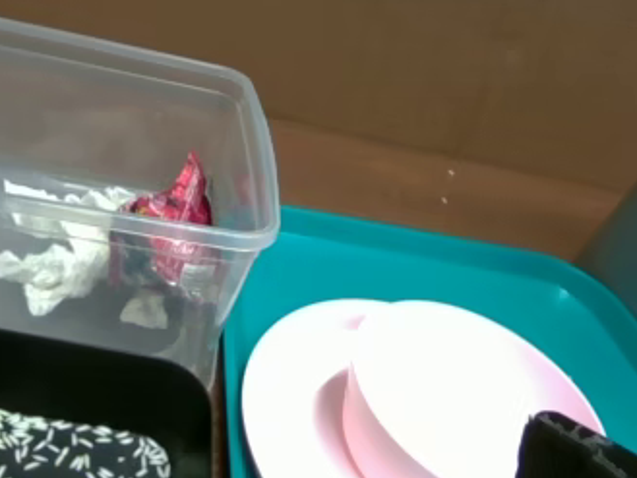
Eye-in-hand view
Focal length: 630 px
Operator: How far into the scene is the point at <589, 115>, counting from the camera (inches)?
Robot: Roughly 26.8 inches from the viewpoint.
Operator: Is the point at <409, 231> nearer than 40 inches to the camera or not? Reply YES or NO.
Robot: YES
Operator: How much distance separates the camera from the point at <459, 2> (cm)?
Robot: It's roughly 59.1 centimeters from the lens.
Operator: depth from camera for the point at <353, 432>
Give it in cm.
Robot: The point at <353, 432> sits about 29.6 centimeters away.
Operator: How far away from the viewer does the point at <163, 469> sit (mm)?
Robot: Maybe 267 millimeters.
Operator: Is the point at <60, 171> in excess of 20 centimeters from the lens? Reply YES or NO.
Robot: YES
